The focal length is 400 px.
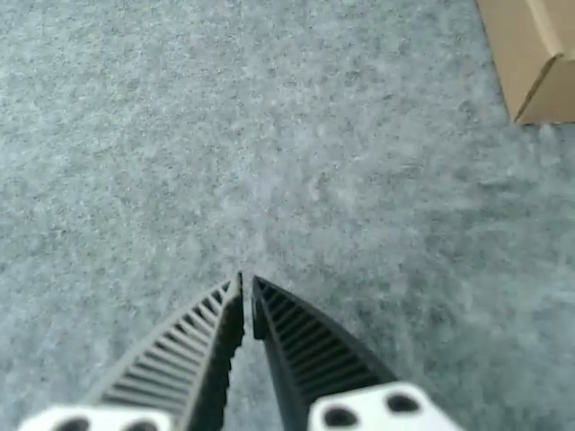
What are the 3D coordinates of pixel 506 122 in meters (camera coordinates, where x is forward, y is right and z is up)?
(0.189, 0.102, 0.045)

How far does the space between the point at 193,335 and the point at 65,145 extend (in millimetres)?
166

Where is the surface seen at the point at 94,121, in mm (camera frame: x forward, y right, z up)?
(214, -101, 51)

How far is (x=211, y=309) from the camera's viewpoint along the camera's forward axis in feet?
0.371

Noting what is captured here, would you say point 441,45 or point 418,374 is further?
point 441,45

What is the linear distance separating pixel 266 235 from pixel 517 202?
0.109m

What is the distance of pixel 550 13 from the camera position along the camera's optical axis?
0.532ft

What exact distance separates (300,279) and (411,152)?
7.9 centimetres

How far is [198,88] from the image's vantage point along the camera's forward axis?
22.1 centimetres

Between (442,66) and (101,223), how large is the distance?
186 mm

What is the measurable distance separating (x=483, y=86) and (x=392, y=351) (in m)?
0.134

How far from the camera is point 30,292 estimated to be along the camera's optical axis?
0.617ft

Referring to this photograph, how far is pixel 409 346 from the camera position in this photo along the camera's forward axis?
15.8 cm

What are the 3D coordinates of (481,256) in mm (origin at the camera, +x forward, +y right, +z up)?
(167, 80, -15)

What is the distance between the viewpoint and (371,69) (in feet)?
0.694

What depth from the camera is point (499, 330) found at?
15.6cm

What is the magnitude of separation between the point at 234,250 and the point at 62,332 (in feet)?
0.273

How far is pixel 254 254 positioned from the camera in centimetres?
18.0

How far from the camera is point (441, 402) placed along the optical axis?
150mm

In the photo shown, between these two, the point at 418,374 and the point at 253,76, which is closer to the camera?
the point at 418,374
